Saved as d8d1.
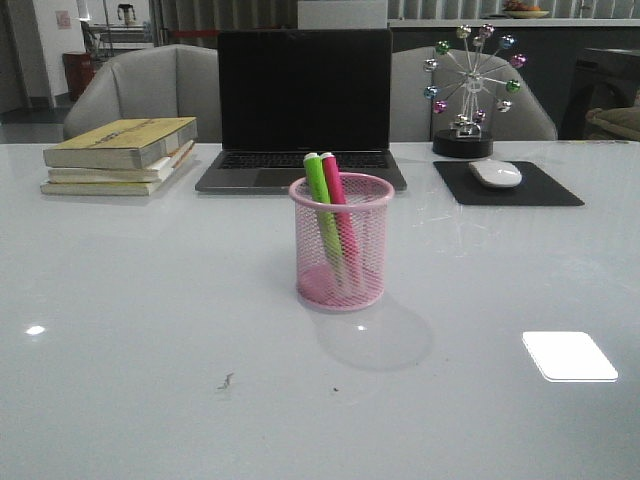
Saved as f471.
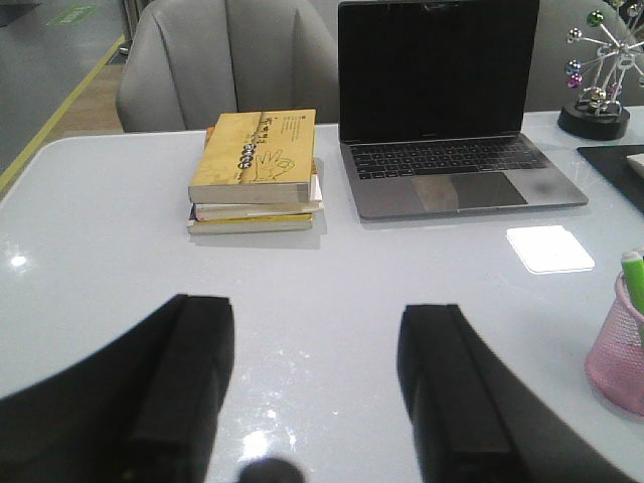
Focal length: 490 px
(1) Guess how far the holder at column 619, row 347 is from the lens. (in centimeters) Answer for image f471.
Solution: Around 39.7 cm
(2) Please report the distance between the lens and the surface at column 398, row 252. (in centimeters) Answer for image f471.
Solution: Around 57.9 cm
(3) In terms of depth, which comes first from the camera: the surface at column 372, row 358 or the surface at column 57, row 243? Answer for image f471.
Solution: The surface at column 372, row 358
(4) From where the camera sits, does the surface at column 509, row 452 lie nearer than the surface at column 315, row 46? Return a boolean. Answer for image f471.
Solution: True
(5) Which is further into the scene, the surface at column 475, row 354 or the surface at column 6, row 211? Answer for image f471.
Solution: The surface at column 6, row 211
